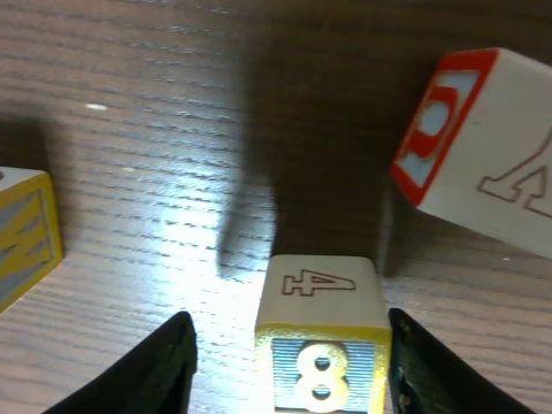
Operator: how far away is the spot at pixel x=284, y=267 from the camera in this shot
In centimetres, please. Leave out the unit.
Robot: 9.9
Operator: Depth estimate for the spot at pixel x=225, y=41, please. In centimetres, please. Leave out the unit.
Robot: 8.8
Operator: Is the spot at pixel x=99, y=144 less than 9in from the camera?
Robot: yep
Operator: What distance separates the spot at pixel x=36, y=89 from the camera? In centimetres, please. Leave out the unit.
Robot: 9.7
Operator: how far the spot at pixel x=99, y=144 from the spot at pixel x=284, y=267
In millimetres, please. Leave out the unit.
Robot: 60
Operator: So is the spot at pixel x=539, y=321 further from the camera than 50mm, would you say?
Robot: yep
